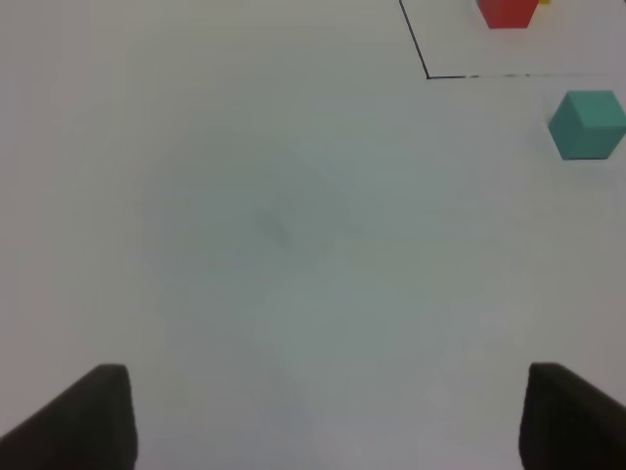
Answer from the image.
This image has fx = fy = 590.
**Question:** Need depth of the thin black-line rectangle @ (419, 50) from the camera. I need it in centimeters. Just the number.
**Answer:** 53.8

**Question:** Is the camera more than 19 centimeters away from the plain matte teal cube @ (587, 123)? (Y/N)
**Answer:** Y

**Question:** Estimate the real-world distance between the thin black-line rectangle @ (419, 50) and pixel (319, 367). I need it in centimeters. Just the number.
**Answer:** 31.8

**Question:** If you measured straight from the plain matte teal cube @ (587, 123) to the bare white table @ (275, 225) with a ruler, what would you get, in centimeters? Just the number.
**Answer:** 24.3

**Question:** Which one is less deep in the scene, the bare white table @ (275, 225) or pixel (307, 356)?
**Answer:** pixel (307, 356)

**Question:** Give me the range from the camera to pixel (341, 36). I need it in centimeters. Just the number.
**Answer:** 54.1

